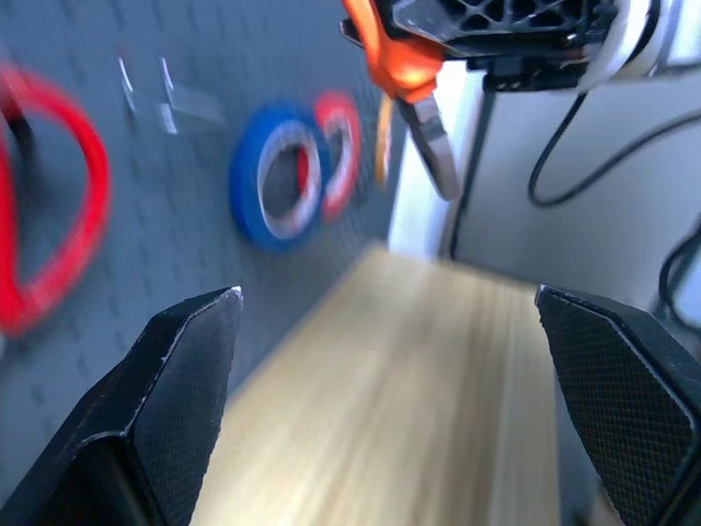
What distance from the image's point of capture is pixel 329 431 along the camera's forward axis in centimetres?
36.9

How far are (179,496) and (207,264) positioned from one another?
0.265m

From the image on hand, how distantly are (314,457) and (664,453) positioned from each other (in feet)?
1.044

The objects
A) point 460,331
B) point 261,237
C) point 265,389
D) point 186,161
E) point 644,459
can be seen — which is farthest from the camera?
point 460,331

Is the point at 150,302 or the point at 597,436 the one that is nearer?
the point at 597,436

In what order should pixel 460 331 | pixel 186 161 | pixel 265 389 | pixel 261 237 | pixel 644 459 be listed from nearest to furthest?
pixel 644 459
pixel 186 161
pixel 261 237
pixel 265 389
pixel 460 331

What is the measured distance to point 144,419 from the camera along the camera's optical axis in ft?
0.197

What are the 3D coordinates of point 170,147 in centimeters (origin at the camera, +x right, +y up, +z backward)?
(-10.5, 6.9, -25.0)

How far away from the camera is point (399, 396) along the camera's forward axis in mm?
415

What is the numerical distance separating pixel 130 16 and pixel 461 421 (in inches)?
15.24

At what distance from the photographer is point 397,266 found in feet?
2.102

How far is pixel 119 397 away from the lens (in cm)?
6.1

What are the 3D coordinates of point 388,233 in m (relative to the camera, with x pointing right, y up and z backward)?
(0.064, 0.053, -0.734)

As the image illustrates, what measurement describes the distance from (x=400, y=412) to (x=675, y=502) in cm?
34.9

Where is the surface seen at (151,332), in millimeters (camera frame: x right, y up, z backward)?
(-34, -11, -73)

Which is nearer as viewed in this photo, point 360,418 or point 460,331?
point 360,418

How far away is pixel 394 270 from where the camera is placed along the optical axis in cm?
63.3

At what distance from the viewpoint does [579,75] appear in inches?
7.78

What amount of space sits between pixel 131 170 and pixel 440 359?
1.174ft

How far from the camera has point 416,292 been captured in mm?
591

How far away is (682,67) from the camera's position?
209 millimetres

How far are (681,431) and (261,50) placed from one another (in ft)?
1.031

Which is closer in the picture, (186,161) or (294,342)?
(186,161)
